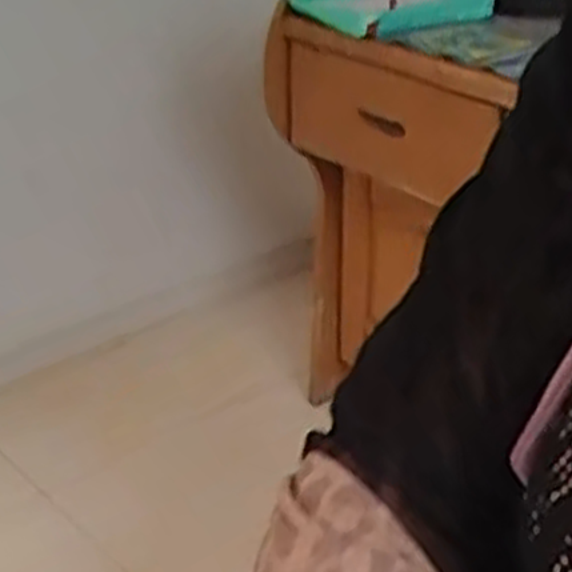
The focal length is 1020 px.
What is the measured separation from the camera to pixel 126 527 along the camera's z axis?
1.747m

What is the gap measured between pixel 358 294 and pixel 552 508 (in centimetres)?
162.8

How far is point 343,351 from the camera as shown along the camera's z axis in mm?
1967

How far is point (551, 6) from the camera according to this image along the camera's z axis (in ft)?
5.501

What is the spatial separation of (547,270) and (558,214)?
0.052 feet

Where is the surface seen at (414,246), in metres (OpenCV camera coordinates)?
(0.240, -0.075, 1.900)

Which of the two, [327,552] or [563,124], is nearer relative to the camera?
[563,124]

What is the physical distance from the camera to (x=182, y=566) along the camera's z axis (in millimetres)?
1780

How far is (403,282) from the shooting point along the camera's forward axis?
1.908 m

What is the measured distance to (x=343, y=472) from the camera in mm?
337

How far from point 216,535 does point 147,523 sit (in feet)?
0.424

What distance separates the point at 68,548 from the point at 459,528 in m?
1.472

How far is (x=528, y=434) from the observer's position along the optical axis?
29.1 centimetres

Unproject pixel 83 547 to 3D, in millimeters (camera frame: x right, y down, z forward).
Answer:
(-328, 427, 1697)

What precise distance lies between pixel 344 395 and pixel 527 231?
11.1 cm

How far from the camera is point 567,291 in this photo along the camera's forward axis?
0.272 meters

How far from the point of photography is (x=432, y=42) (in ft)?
4.790

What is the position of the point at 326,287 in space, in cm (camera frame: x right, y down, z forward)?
(7.3, 0.3, 183.7)

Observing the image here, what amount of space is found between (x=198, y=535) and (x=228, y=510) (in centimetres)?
7.5
